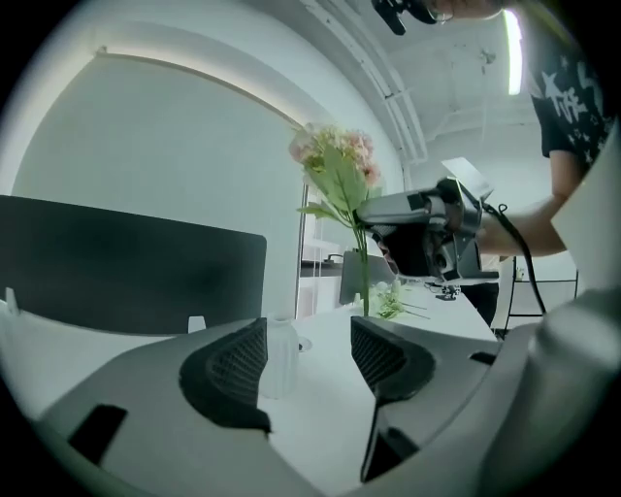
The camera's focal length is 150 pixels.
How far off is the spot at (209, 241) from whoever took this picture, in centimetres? 27.3 centimetres
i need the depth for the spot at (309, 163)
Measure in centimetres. 14.7 centimetres
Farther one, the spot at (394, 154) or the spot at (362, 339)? the spot at (394, 154)
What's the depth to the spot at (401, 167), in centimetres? 197.1 centimetres
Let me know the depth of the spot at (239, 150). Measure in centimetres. 46.7 centimetres
